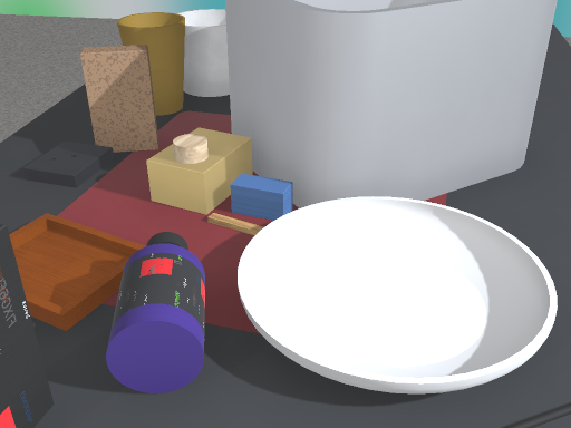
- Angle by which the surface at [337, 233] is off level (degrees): 23°
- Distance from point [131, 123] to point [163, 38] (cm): 11.8 cm
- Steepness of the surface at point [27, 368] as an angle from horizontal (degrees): 90°
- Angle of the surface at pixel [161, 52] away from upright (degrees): 6°
